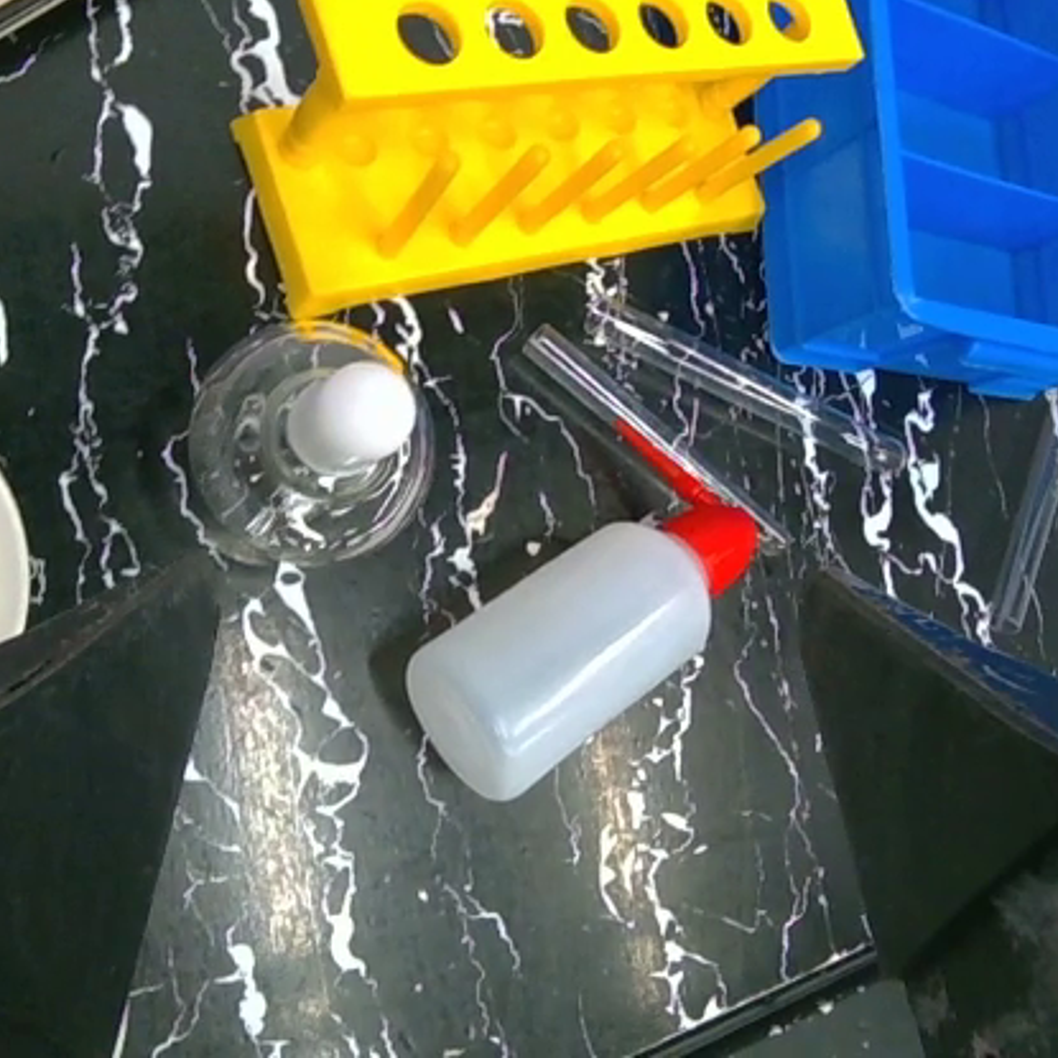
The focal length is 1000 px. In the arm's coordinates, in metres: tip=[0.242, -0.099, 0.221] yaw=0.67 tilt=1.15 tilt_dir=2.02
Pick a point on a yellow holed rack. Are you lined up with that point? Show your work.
Yellow holed rack: at (495, 126)
Going straight down, the gripper lands at: (227, 640)
Error right in the picture ≈ 0.086 m
Error up in the picture ≈ 0.209 m
Picture right, in the arm's axes = (cos(yaw), sin(yaw)) = (cos(0.67), sin(0.67)) = (0.784, 0.621)
Picture up, in the arm's axes = (-sin(yaw), cos(yaw)) = (-0.621, 0.784)
Move = error right * picture right + error up * picture up = 0.086 * (0.784, 0.621) + 0.209 * (-0.621, 0.784) = (-0.062, 0.217) m
Goal = tip + move = (0.242, -0.099) + (-0.062, 0.217) = (0.180, 0.118) m
Length of the move = sqrt((-0.062)^2 + 0.217^2) = 0.226 m
Lined up (within 0.02 m)? 0.226 >= 0.02, so no
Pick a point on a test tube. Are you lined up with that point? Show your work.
Test tube: at (551, 350)
Going straight down, the gripper lands at: (227, 640)
Error right in the picture ≈ 0.118 m
Error up in the picture ≈ 0.121 m
Picture right, in the arm's axes = (cos(yaw), sin(yaw)) = (cos(0.67), sin(0.67)) = (0.784, 0.621)
Picture up, in the arm's axes = (-sin(yaw), cos(yaw)) = (-0.621, 0.784)
Move = error right * picture right + error up * picture up = 0.118 * (0.784, 0.621) + 0.121 * (-0.621, 0.784) = (0.017, 0.168) m
Goal = tip + move = (0.242, -0.099) + (0.017, 0.168) = (0.259, 0.069) m
Length of the move = sqrt(0.017^2 + 0.168^2) = 0.169 m
Lined up (within 0.02 m)? 0.169 >= 0.02, so no
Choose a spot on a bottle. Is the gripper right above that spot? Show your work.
Bottle: at (574, 643)
Going straight down, the gripper lands at: (227, 640)
Error right in the picture ≈ 0.105 m
Error up in the picture ≈ 0.001 m
Picture right, in the arm's axes = (cos(yaw), sin(yaw)) = (cos(0.67), sin(0.67)) = (0.784, 0.621)
Picture up, in the arm's axes = (-sin(yaw), cos(yaw)) = (-0.621, 0.784)
Move = error right * picture right + error up * picture up = 0.105 * (0.784, 0.621) + 0.001 * (-0.621, 0.784) = (0.082, 0.066) m
Goal = tip + move = (0.242, -0.099) + (0.082, 0.066) = (0.324, -0.033) m
Length of the move = sqrt(0.082^2 + 0.066^2) = 0.105 m
Lined up (within 0.02 m)? 0.105 >= 0.02, so no
